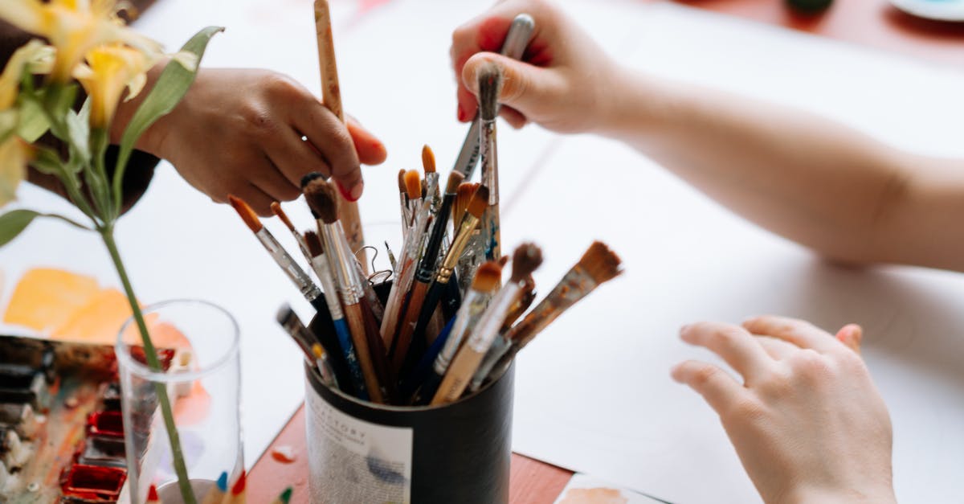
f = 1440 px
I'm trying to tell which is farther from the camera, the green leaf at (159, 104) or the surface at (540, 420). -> Farther: the surface at (540, 420)
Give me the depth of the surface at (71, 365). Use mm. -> Maybe 761 millimeters.
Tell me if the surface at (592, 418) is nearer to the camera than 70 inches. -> Yes
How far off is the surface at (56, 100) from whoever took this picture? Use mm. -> It's about 521 millimeters away.
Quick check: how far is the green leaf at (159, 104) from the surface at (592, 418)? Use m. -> I'd say 0.323 meters.
